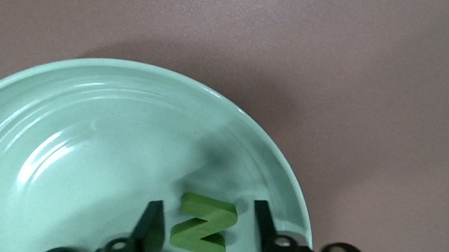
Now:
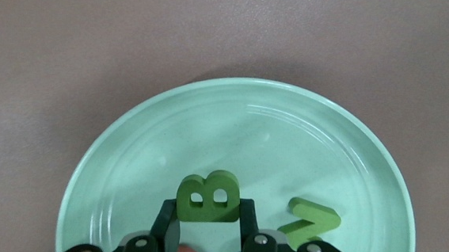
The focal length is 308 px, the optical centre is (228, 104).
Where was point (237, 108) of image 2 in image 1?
[110, 94]
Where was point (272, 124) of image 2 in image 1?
[153, 110]
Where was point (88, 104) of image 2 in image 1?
out of view
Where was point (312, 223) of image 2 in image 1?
[205, 222]
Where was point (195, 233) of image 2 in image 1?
[82, 234]
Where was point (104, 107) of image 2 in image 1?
out of view
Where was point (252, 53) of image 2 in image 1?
[127, 32]
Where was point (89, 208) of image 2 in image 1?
out of view
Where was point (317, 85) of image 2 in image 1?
[205, 66]
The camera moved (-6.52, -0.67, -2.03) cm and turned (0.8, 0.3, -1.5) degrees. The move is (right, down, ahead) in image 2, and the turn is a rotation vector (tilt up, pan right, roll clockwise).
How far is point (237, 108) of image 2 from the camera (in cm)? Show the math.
Match in image 1: (110, 94)
Lens distortion: small
Corrected for the turn = (110, 94) rotated by (-0.8, -0.3, 1.5) degrees = (108, 95)
Disparity in x = 108 − 237 = -129 px
Pixels from centre = 108 − 228 = -120 px
Depth = (focal length × move right − pixels from centre × move ahead) ÷ disparity = (308 × (-6.52) − (-120) × (-2.03)) ÷ (-129) = (-2008.16 − 243.6) ÷ (-129) = -2251.76 ÷ (-129) = 17.5 cm
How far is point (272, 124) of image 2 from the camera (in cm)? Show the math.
Match in image 1: (153, 110)
Lens distortion: small
Corrected for the turn = (153, 110) rotated by (-0.8, -0.3, 1.5) degrees = (151, 112)
Disparity in x = 151 − 272 = -121 px
Pixels from centre = 151 − 228 = -77 px
Depth = (focal length × move right − pixels from centre × move ahead) ÷ disparity = (308 × (-6.52) − (-77) × (-2.03)) ÷ (-121) = (-2008.16 − 156.31) ÷ (-121) = -2164.47 ÷ (-121) = 17.9 cm
